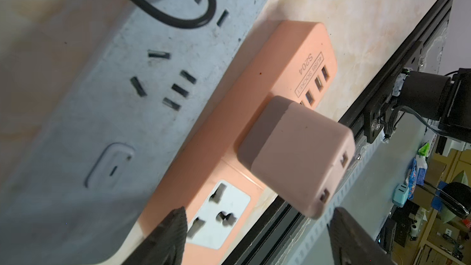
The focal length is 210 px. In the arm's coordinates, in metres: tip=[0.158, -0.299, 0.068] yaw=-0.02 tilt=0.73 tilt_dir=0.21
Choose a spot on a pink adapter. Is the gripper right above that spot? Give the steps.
Pink adapter: at (298, 156)
Where the gripper would land: (221, 188)
Error right in the picture: about 0.020 m
Error up in the picture: about 0.026 m
Picture right, in the arm's axes = (cos(yaw), sin(yaw)) = (cos(-0.02), sin(-0.02)) = (1.000, -0.020)
Picture up, in the arm's axes = (-sin(yaw), cos(yaw)) = (0.020, 1.000)
Move = error right * picture right + error up * picture up = 0.020 * (1.000, -0.020) + 0.026 * (0.020, 1.000) = (0.021, 0.026) m
Goal = tip + move = (0.158, -0.299) + (0.021, 0.026) = (0.179, -0.273) m
Distance to move = sqrt(0.021^2 + 0.026^2) = 0.033 m
Lined up (within 0.02 m)? 0.033 >= 0.02, so no
